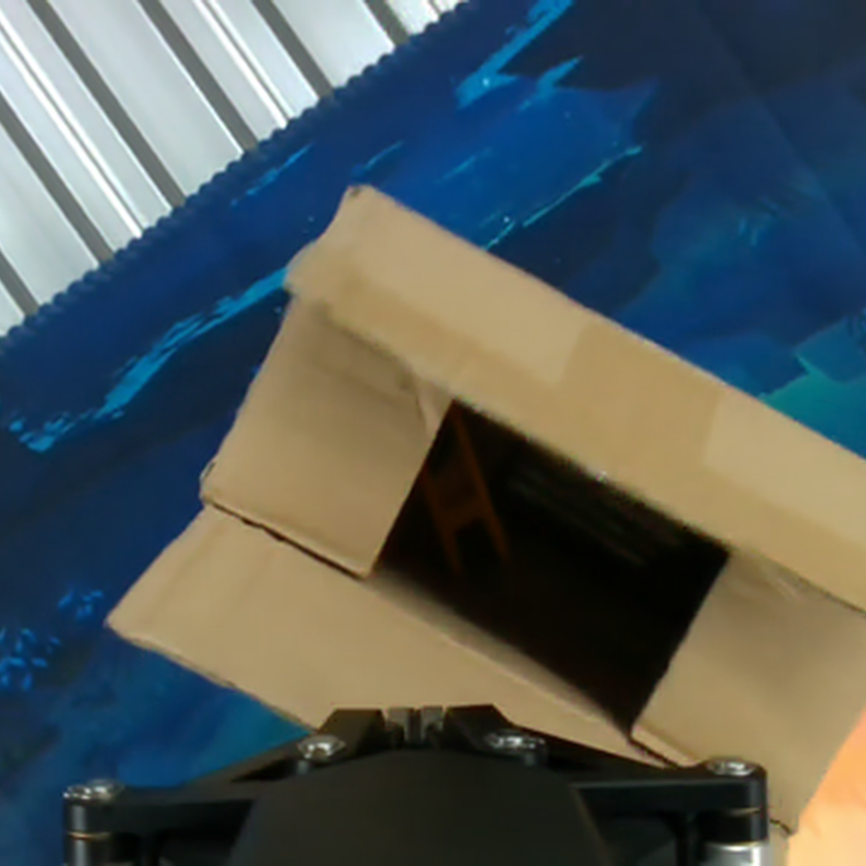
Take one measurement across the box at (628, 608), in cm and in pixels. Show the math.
Real span ~ 20.6 cm
Edges: (242, 410), (852, 723)
Span in pixels = sqrt((852 - 242)**2 + (723 - 410)**2) = 686 px
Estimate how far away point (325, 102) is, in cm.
46.7
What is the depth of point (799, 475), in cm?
31.0
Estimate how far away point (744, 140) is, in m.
0.461
